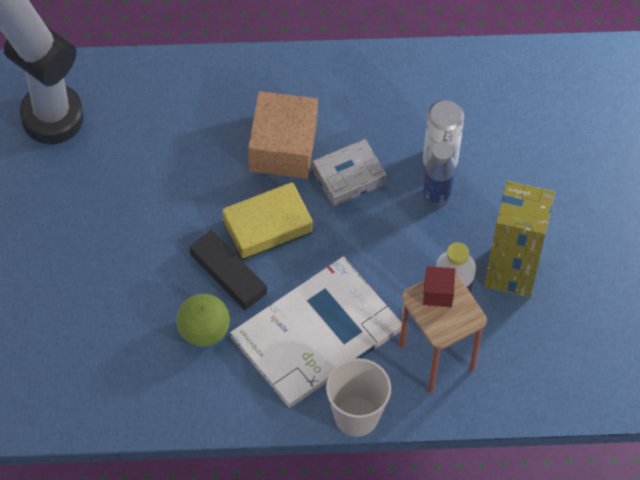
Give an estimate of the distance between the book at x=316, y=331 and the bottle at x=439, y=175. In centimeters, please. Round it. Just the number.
29
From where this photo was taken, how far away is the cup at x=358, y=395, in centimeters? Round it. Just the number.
293
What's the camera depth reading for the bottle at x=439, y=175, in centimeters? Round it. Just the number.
300
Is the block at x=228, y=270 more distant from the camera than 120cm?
Yes.
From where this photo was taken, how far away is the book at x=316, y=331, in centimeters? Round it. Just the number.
297
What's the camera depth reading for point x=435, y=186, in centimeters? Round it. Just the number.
303
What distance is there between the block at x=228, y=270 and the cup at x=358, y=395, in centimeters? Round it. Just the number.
27
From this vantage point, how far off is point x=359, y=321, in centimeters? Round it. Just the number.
298
